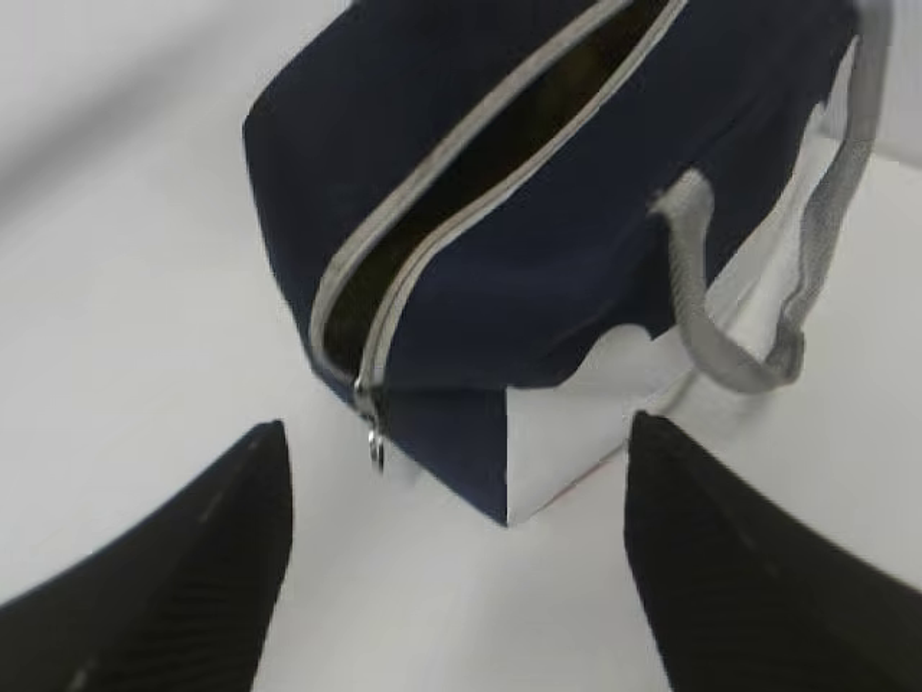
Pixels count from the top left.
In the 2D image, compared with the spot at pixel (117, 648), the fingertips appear higher.
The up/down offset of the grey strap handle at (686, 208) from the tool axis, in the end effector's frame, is 2.2 cm up.
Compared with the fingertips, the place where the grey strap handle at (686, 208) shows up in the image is higher.
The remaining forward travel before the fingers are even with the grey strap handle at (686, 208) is 8.4 cm.
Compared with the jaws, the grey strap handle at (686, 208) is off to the right.
